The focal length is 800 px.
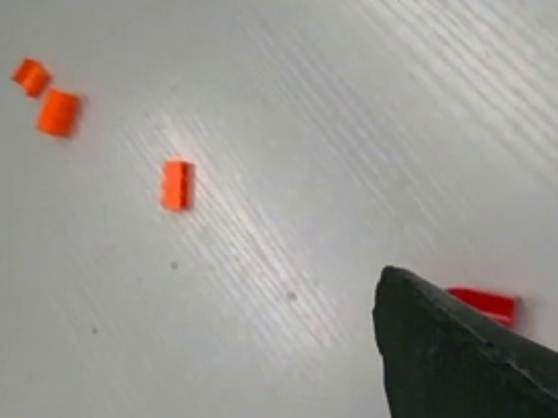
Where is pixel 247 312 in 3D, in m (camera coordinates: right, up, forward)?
(-0.016, -0.049, 0.379)

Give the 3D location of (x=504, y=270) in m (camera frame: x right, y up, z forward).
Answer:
(0.089, -0.024, 0.336)

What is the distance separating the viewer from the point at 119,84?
41.5cm

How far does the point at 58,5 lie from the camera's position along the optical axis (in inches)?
17.09

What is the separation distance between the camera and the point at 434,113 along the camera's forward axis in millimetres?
350

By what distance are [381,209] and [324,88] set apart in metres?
0.061

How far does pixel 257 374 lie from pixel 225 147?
4.25 inches

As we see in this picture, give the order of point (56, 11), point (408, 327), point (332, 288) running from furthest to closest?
point (56, 11)
point (332, 288)
point (408, 327)

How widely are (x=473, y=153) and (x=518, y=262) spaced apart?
1.85 inches

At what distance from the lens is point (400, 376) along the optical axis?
0.137m

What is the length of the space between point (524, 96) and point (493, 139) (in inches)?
0.81

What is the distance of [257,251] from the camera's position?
0.378m

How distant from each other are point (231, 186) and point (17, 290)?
0.470 ft

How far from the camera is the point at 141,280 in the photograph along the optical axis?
402 millimetres

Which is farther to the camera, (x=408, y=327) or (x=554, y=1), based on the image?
(x=554, y=1)

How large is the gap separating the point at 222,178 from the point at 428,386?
27.3cm

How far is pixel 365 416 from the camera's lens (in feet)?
1.162

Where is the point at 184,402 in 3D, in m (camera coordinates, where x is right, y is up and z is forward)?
(-0.047, -0.094, 0.389)

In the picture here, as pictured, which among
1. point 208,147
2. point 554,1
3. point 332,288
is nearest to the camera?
point 554,1

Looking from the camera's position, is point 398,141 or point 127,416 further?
point 127,416

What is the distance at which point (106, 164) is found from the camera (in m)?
0.415

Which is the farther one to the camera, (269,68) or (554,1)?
(269,68)

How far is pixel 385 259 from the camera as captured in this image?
354 millimetres
